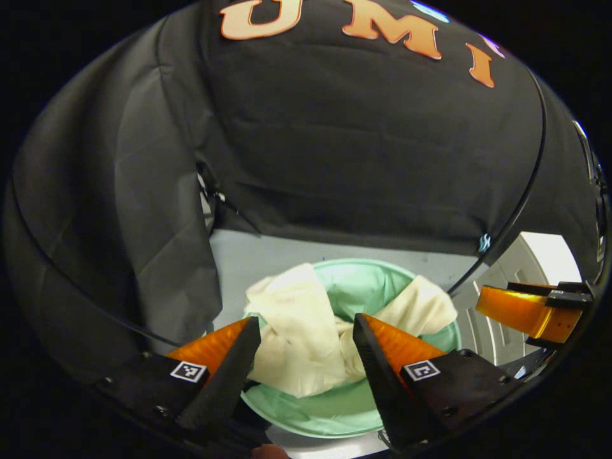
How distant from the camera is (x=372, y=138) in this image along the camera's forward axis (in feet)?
2.11

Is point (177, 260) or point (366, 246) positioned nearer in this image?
point (177, 260)

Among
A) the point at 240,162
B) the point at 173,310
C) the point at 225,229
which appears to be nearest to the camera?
the point at 173,310

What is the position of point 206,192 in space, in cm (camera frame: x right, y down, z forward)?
(-45.2, -19.4, 83.9)

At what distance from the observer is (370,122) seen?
597 millimetres

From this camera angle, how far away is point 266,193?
873mm

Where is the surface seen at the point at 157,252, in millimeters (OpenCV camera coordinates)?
(-495, 87, 548)

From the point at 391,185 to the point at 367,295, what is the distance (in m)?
0.59

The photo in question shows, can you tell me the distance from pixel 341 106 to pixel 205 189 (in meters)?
0.68

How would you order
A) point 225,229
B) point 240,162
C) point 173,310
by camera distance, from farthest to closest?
point 225,229
point 240,162
point 173,310

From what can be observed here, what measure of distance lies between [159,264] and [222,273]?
0.32 meters

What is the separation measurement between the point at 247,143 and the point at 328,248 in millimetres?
669

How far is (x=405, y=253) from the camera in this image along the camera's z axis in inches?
40.71

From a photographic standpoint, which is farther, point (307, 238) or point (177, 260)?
point (307, 238)

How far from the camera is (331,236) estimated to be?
39.98 inches

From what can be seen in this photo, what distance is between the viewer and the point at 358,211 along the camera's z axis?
0.91 metres

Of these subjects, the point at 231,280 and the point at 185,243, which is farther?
the point at 231,280

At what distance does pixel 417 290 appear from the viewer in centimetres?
31.1

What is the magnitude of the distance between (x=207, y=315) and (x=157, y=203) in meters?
0.52

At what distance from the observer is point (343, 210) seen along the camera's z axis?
2.983 ft

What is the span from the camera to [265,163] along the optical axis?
75.8 centimetres

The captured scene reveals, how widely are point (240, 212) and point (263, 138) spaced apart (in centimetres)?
42.0

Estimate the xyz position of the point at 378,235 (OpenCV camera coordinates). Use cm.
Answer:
(37.2, 3.5, 100.0)
